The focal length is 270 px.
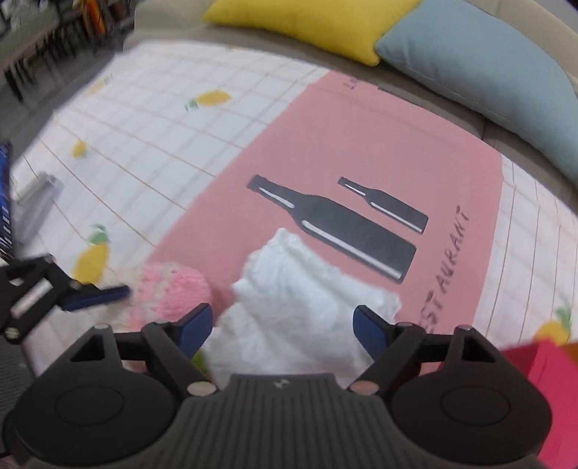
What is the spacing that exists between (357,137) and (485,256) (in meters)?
0.193

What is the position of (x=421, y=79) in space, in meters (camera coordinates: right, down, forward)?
(0.206, -0.241, 0.345)

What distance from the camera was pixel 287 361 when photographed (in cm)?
16.2

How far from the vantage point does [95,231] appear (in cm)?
25.1

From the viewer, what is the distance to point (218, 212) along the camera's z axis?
0.258m

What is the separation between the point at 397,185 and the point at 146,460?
0.290 m

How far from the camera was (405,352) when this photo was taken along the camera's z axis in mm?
72

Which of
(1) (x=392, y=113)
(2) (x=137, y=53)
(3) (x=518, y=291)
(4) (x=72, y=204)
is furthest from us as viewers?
(2) (x=137, y=53)

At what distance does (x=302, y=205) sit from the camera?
0.849 ft

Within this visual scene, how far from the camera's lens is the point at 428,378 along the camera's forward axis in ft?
0.177

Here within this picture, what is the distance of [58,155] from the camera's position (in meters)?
0.320

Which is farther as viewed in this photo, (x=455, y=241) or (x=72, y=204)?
(x=72, y=204)

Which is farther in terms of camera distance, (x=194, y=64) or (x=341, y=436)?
(x=194, y=64)

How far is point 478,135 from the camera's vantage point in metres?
0.352

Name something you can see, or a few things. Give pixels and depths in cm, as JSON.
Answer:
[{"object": "pink mat", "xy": [362, 143], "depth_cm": 29.7}]

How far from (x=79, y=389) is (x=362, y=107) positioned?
1.242 feet

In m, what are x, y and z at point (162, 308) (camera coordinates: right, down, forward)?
(-0.090, 0.053, 0.179)

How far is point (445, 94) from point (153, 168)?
43.0cm
